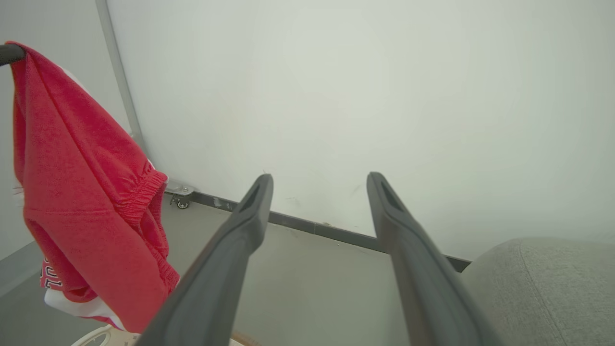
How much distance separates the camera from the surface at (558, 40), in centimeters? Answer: 37.4 cm from the camera.
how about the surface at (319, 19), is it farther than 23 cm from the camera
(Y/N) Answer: Y
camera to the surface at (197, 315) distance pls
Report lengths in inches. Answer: I'd estimate 2.3 in.
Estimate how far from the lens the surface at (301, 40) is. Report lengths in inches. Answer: Around 20.5 in.
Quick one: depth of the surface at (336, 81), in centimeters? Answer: I'd say 53.5 cm.
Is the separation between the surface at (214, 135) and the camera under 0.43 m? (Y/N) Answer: N
